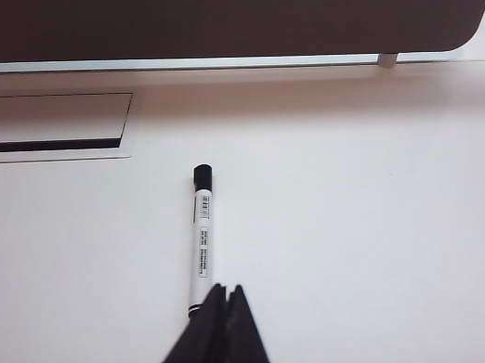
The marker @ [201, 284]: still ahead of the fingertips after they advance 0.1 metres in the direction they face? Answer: yes
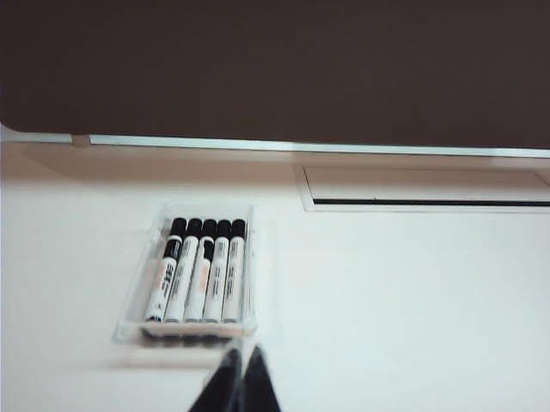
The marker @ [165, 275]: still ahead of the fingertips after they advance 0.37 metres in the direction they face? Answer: no
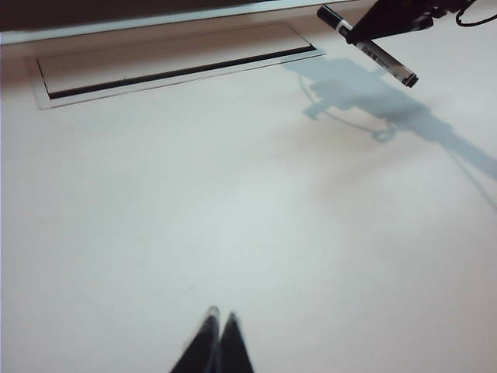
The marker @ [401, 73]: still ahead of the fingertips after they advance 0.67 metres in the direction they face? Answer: no
